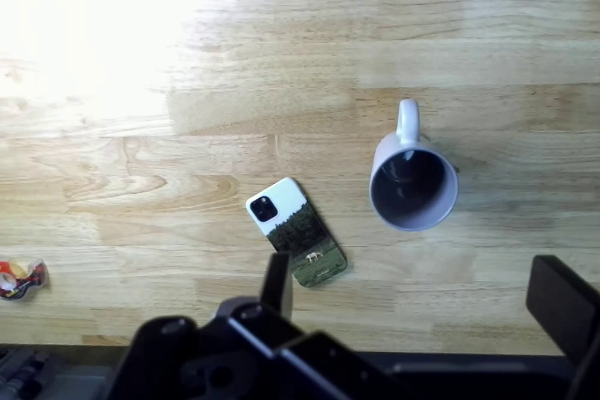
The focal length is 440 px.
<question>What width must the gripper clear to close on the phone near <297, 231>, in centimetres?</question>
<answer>Looks like 7.7 cm.</answer>
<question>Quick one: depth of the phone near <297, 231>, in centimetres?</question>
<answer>57.8 cm.</answer>
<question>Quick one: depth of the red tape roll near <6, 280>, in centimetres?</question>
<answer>About 63.7 cm.</answer>
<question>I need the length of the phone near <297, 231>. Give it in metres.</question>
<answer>About 0.148 m, I think.</answer>
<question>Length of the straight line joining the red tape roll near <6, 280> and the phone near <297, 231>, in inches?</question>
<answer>That's roughly 17.0 in.</answer>
